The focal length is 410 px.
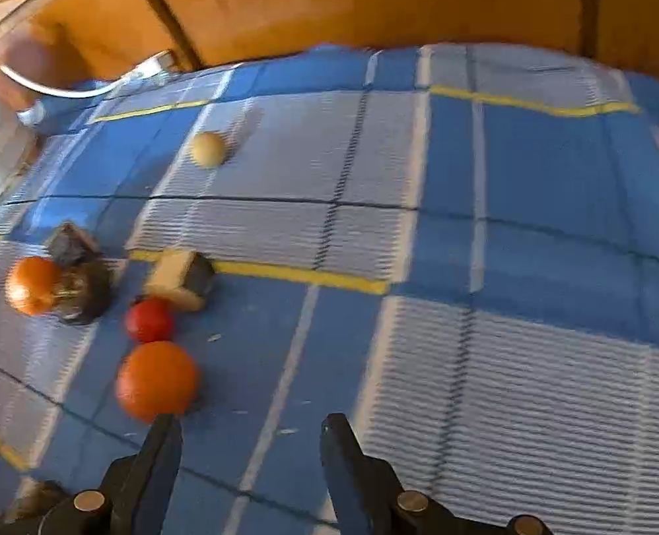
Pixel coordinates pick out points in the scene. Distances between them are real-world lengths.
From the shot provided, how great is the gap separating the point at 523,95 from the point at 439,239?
0.143m

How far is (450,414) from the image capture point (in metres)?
0.157

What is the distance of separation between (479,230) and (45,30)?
501 mm

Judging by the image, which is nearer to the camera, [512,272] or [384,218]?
[512,272]

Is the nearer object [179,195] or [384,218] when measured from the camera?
[384,218]

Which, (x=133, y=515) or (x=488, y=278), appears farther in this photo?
(x=488, y=278)

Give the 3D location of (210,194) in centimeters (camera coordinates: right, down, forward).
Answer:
(-7.6, -4.9, 25.4)

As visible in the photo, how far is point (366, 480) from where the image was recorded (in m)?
0.082

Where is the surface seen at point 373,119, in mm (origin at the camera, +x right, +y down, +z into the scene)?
(32, -98, 257)

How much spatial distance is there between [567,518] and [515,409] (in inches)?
2.13

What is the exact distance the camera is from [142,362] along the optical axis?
16.0cm

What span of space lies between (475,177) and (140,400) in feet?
0.678

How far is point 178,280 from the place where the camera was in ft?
0.618

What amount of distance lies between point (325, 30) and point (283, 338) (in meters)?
0.286

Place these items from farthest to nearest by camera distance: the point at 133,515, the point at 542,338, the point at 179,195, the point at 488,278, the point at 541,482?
the point at 179,195, the point at 488,278, the point at 542,338, the point at 541,482, the point at 133,515

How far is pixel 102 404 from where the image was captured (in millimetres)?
187

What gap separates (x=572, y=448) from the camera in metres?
0.137

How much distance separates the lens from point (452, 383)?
0.537ft

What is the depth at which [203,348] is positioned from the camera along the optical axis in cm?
19.6

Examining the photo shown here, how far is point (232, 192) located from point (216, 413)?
0.138m

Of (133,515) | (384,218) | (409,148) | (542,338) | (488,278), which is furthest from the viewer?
(409,148)

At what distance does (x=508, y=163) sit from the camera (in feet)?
0.714

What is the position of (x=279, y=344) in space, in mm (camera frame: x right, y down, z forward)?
(-23, 36, 189)
